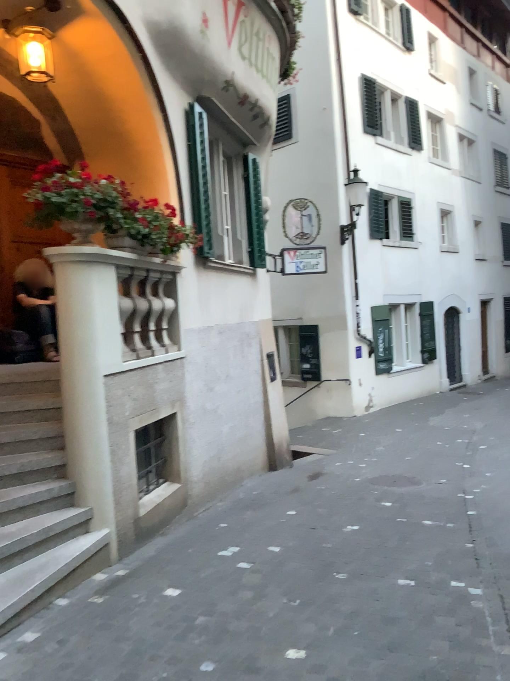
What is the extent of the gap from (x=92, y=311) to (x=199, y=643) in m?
2.25

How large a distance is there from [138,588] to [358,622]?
1.37m

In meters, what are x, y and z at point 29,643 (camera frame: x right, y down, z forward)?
(-1.14, 1.58, 2.88)

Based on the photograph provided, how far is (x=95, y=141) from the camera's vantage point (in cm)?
414

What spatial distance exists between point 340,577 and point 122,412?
1968 mm

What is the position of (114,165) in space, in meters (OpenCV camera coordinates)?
(-1.01, -1.22, 4.11)

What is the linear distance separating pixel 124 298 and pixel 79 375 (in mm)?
923

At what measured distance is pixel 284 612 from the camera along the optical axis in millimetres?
3246

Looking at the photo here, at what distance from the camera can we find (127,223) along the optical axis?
14.4ft

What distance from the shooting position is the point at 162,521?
4.82 metres

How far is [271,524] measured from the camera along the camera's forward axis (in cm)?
493

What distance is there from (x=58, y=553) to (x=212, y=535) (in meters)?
1.41

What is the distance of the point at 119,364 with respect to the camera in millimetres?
4324

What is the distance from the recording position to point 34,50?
4.13 metres

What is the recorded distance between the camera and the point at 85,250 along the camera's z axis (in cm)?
402

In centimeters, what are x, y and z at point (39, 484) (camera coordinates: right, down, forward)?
(-147, 104, 391)

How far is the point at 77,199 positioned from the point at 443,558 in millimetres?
3644

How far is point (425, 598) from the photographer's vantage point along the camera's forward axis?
3455 mm
